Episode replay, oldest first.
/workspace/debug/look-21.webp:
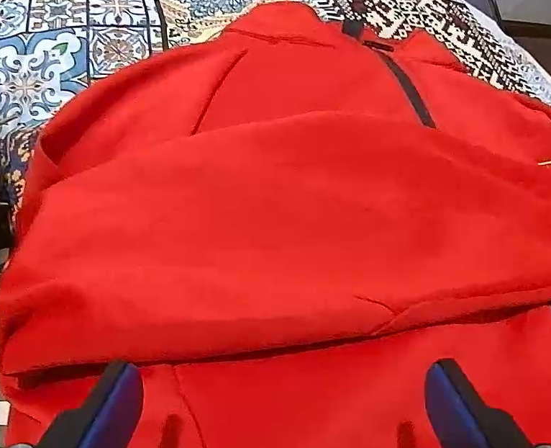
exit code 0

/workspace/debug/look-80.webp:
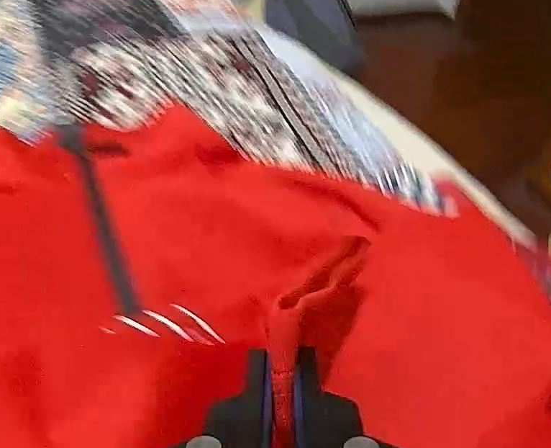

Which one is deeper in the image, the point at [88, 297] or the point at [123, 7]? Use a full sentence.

Of the two, the point at [123, 7] and the point at [88, 297], the farther is the point at [123, 7].

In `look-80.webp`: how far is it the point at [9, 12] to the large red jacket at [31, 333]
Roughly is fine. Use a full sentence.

Measured point to point, the point at [9, 12] and the large red jacket at [31, 333] are 17 in apart.

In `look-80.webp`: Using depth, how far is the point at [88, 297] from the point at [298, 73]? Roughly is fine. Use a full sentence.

The estimated distance from the point at [298, 73] to the point at [88, 297] is 12 in.

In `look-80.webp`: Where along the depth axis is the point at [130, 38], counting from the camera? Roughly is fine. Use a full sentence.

The image puts the point at [130, 38] at a depth of 14 in.

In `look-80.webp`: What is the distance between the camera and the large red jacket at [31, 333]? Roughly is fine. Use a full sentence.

Measured from the camera, the large red jacket at [31, 333] is 7 in away.

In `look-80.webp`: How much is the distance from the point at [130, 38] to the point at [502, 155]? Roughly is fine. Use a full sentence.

The distance of the point at [130, 38] from the point at [502, 155] is about 47 in.

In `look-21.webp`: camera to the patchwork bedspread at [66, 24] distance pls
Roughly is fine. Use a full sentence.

Measured from the camera, the patchwork bedspread at [66, 24] is 15 in away.

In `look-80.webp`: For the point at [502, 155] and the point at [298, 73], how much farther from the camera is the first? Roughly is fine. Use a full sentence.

The offset in depth of the point at [502, 155] relative to the point at [298, 73] is 32 in.

